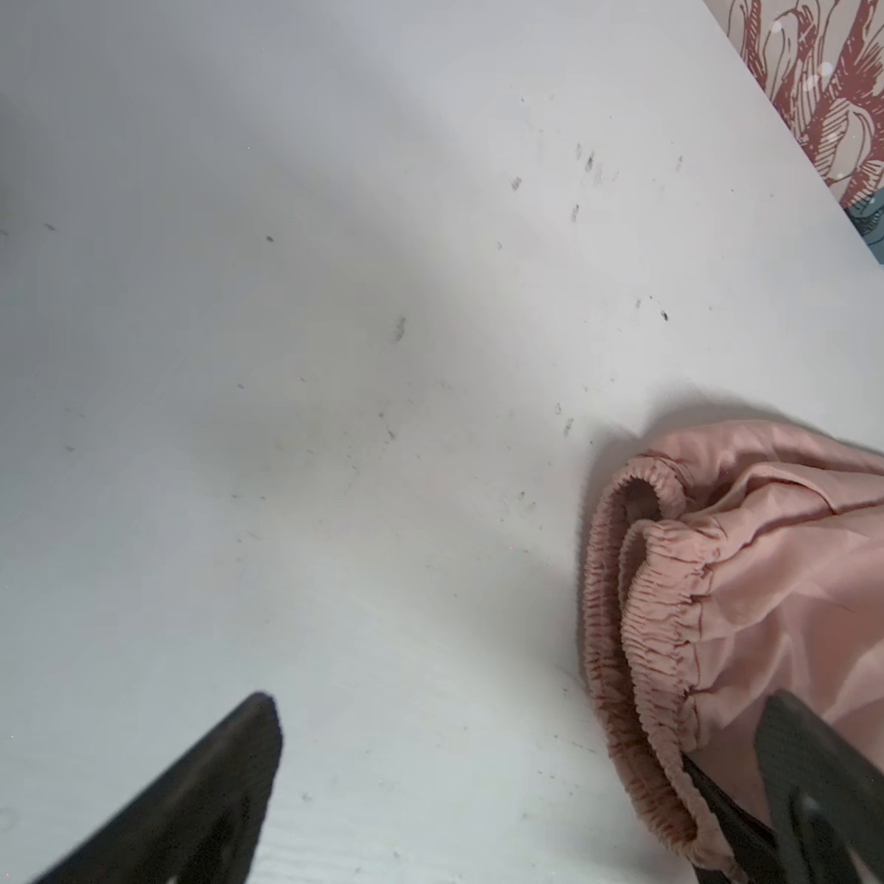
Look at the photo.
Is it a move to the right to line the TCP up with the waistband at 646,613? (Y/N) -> Y.
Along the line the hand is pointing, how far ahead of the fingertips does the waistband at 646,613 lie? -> About 4.1 in.
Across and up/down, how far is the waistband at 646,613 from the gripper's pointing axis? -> Right 2.4 in, down 3.2 in.
